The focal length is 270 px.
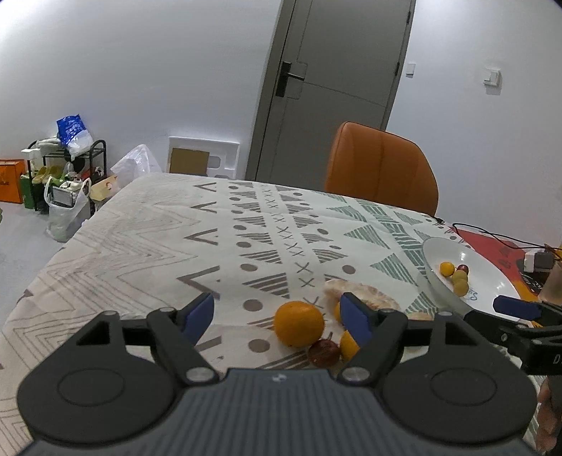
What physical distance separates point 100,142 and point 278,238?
5.472 feet

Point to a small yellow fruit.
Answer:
(348,343)

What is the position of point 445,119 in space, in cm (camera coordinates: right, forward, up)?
(86.0, 111.1, 57.1)

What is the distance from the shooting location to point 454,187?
1.072m

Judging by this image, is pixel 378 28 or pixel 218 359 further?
pixel 378 28

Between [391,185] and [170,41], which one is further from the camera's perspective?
[170,41]

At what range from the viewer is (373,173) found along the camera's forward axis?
824mm

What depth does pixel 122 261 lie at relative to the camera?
24.3 cm

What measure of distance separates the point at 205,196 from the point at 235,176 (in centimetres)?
129.2

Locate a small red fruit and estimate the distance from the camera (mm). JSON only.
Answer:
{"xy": [324, 352], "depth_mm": 191}

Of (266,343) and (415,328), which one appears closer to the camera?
(415,328)

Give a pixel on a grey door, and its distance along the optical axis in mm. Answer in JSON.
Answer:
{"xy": [338, 82], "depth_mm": 1483}

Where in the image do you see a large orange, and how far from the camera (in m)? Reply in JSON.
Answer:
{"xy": [299, 324], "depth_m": 0.194}

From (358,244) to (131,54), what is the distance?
1.713m

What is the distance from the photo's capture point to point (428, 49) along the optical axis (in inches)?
46.16

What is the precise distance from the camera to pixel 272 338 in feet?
0.705

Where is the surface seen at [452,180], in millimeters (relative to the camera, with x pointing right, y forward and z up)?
(834, 1085, 234)

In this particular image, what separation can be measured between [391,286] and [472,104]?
1.177 meters

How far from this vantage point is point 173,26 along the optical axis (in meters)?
1.154

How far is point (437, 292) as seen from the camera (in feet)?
0.982

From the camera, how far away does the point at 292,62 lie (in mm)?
1394
